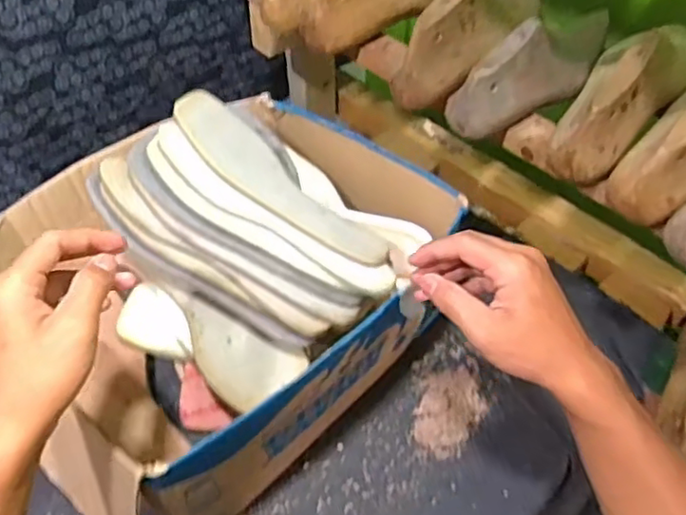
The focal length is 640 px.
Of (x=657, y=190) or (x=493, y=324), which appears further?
(x=657, y=190)

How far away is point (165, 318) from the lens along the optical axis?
1.995ft

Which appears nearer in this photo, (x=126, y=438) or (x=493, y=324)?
(x=493, y=324)

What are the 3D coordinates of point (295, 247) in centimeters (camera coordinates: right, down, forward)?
(-4.1, -0.8, 54.5)

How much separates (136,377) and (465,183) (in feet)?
1.598

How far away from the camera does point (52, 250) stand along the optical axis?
0.378 metres

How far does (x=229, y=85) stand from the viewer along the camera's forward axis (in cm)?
90.4

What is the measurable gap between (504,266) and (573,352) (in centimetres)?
6.8

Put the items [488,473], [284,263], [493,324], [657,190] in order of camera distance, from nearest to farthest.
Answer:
[493,324] → [657,190] → [284,263] → [488,473]

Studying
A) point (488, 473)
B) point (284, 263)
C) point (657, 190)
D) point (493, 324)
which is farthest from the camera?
point (488, 473)

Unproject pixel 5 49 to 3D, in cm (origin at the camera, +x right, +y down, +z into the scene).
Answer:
(-34.2, -21.0, 65.0)

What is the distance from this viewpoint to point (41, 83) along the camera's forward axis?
0.699 m

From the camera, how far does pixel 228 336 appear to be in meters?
0.549

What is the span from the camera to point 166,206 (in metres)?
0.544

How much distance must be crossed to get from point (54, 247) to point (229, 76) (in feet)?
1.878

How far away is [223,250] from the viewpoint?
537mm

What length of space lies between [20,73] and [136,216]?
0.263 metres

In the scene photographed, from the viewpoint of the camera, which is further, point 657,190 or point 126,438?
point 126,438

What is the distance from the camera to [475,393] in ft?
2.102

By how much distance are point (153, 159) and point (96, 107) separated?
261 mm

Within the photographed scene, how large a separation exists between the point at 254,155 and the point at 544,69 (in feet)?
0.890

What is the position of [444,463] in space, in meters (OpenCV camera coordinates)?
(0.095, 0.193, 0.604)

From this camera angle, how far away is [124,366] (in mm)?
598
